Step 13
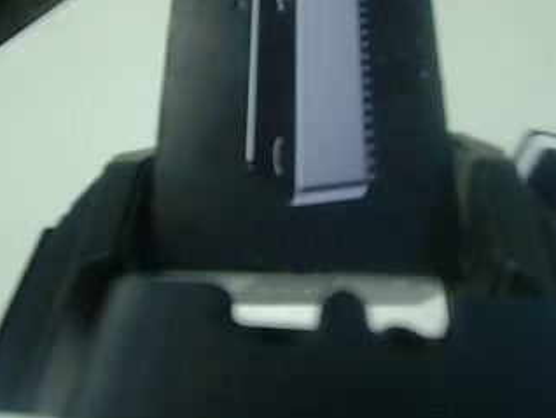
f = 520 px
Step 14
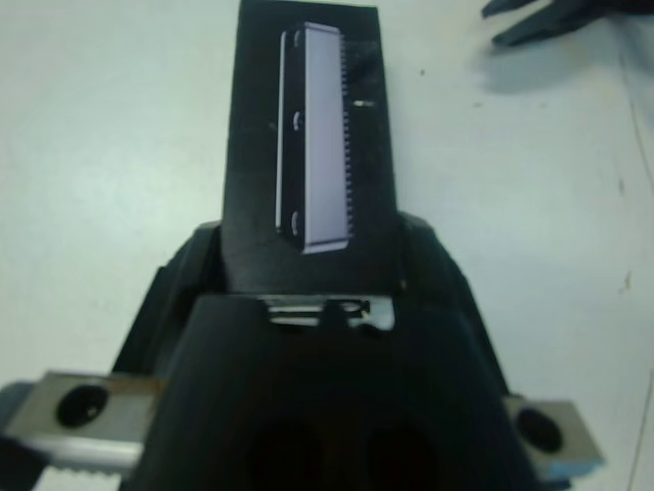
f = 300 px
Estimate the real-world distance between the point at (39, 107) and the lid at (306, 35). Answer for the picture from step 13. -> About 43 cm.
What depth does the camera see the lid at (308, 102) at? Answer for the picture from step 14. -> About 10 cm.
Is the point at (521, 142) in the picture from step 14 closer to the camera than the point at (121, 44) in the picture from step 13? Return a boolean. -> True
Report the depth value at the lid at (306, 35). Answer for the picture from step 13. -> About 10 cm.
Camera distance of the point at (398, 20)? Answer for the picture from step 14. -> About 15 cm.
